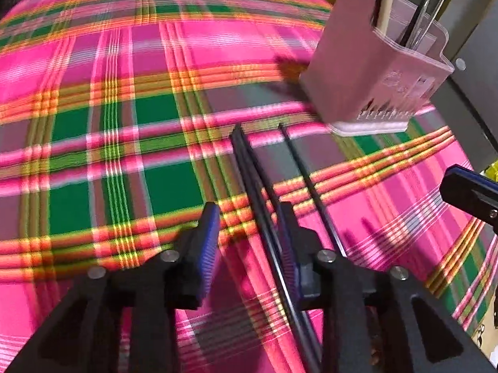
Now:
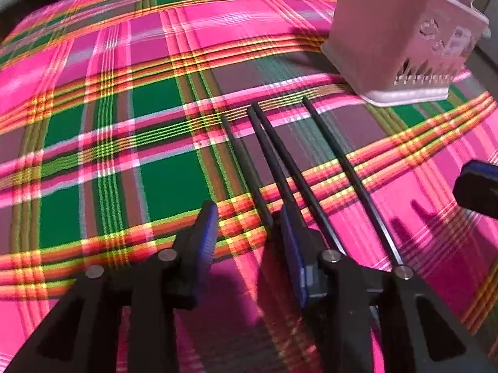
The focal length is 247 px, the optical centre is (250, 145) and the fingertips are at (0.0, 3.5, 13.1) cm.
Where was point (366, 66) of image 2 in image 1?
[336, 100]
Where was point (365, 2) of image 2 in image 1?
[344, 47]
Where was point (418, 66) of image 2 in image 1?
[380, 104]
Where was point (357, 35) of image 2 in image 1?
[332, 73]
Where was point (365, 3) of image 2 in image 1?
[344, 48]
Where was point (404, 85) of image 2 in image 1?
[366, 119]
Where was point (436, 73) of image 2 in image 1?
[396, 110]
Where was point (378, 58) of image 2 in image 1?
[346, 95]
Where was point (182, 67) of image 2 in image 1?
[179, 83]
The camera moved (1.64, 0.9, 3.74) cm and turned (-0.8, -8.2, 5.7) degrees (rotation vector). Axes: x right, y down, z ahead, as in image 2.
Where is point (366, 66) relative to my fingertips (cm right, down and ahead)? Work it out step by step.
In image 1: (336, 100)
Lens distortion: too large to triangulate
Estimated depth ≈ 18.3 cm
Right of the camera ≈ 9.7 cm
Down from the camera ≈ -6.6 cm
Offset = (right, down, depth) - fingertips = (9.7, -6.6, 18.3) - (0.0, 3.5, 13.1) = (9.7, -10.1, 5.2) cm
If I closed now, would that point be between the fingertips? no
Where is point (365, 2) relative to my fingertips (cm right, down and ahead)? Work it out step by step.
In image 1: (344, 47)
Lens distortion: too large to triangulate
Estimated depth ≈ 15.8 cm
Right of the camera ≈ 9.2 cm
Down from the camera ≈ -11.5 cm
Offset = (right, down, depth) - fingertips = (9.2, -11.5, 15.8) - (0.0, 3.5, 13.1) = (9.2, -15.0, 2.7) cm
If I closed now, would that point be between the fingertips? no
